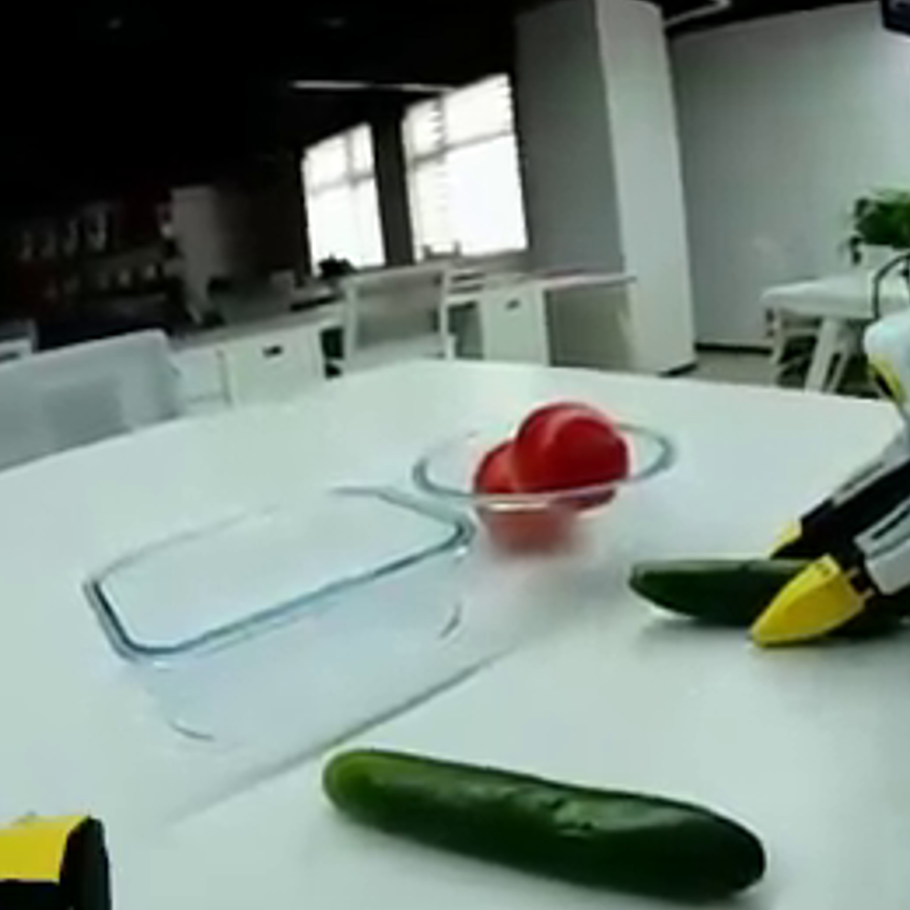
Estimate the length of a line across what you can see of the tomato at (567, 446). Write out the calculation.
Physical span ~ 6.2 cm
Endpoints: (516, 452), (624, 440)
Apparent span = sqrt((624 - 516)**2 + (452 - 440)**2) = 109 px
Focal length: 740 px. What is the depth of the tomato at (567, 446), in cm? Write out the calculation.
Distance from the camera = focal length * physical span / apparent span = 740 * 6.2 / 109 = 42.1 cm
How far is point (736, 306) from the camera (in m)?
4.994
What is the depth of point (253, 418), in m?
1.042
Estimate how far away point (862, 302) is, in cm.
197.3
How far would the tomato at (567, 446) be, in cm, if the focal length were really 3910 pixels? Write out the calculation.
Distance from the camera = focal length * physical span / apparent span = 3910 * 6.2 / 109 = 222.4 cm
